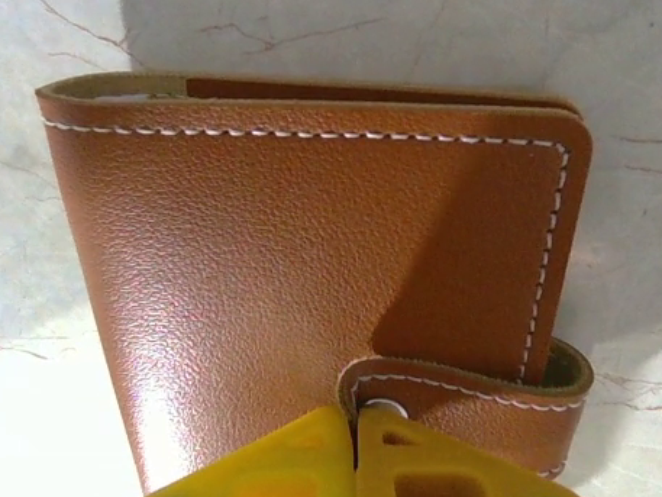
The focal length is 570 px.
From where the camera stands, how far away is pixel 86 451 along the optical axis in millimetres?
144

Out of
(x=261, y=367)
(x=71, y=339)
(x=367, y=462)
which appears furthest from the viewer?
(x=71, y=339)

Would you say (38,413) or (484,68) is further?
(38,413)

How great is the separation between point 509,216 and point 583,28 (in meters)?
0.027

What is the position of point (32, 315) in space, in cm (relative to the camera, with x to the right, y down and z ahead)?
(-6.3, 1.4, 12.3)

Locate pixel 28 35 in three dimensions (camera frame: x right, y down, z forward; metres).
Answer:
(-0.048, -0.034, 0.090)

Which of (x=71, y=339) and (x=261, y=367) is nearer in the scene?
(x=261, y=367)

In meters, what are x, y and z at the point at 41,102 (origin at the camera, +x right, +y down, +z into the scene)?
(-0.040, -0.020, 0.078)

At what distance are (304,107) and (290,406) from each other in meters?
0.051

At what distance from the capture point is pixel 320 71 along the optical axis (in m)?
0.083

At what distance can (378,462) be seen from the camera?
0.073 metres

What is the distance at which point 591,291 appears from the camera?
9.3 cm

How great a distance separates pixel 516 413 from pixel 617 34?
0.056 meters

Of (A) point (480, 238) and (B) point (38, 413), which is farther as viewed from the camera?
(B) point (38, 413)

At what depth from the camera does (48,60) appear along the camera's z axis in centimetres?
9.1

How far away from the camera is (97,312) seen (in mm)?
95

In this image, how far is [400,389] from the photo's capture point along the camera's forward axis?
0.088 metres

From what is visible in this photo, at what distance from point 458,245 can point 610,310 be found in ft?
0.115

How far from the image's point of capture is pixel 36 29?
8.9cm

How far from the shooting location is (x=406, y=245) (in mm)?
79

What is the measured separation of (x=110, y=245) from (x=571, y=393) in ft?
0.239

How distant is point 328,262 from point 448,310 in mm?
19

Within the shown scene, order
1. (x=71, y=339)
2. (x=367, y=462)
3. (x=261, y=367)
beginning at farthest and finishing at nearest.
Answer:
(x=71, y=339)
(x=261, y=367)
(x=367, y=462)
